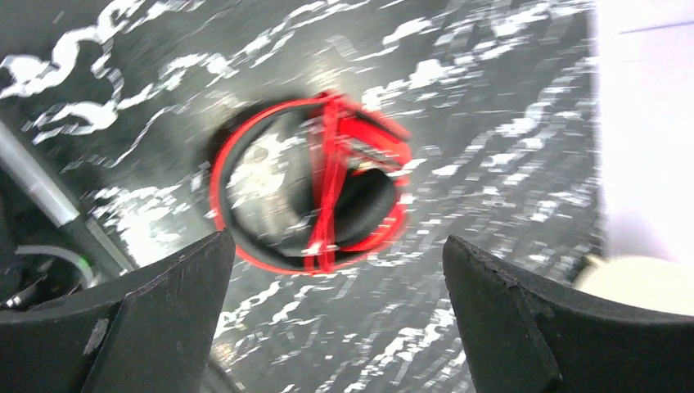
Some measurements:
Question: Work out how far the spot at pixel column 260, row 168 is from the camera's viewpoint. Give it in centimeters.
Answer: about 32.0 centimeters

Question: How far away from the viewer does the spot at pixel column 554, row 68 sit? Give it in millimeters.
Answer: about 463 millimeters

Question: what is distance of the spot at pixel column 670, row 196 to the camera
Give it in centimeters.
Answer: about 61.3 centimeters

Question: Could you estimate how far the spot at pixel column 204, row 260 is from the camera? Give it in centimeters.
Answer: about 12.0 centimeters

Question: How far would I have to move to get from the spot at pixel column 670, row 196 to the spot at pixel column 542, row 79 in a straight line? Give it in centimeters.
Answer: about 38.4 centimeters

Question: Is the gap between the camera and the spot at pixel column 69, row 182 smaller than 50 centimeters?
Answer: yes

